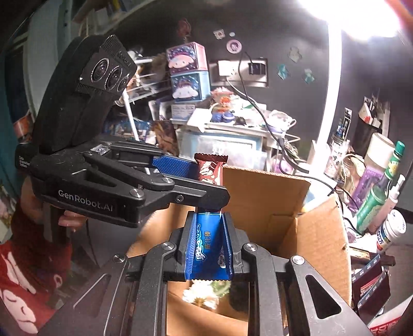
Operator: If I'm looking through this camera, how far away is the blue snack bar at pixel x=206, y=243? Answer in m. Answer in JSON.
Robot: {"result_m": 0.109}
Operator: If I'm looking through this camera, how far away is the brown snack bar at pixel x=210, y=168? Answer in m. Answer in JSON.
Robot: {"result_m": 0.144}
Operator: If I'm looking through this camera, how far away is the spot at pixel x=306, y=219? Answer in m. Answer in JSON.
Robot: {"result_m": 0.173}
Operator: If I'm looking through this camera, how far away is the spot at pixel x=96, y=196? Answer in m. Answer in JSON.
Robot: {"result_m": 0.060}
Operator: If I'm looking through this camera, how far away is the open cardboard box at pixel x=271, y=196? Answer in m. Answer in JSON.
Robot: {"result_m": 0.195}
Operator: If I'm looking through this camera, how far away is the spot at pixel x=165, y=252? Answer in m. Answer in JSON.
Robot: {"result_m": 0.075}
